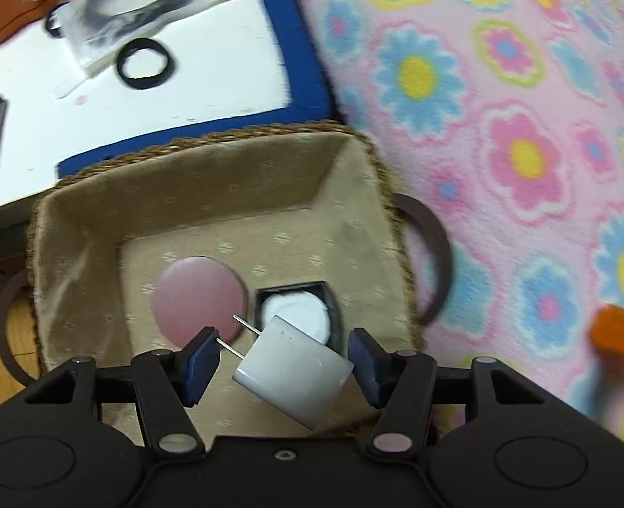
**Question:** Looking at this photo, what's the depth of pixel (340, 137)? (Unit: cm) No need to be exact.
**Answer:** The camera is 22 centimetres from pixel (340, 137).

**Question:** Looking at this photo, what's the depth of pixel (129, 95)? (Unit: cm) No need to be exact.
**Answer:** The camera is 25 centimetres from pixel (129, 95).

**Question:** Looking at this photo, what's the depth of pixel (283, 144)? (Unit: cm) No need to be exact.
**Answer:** The camera is 22 centimetres from pixel (283, 144).

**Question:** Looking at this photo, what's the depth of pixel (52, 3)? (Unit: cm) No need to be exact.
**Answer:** The camera is 25 centimetres from pixel (52, 3).

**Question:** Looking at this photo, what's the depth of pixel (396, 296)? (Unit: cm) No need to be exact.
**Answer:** The camera is 22 centimetres from pixel (396, 296).

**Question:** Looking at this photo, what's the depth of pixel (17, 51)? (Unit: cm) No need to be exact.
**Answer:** The camera is 24 centimetres from pixel (17, 51).

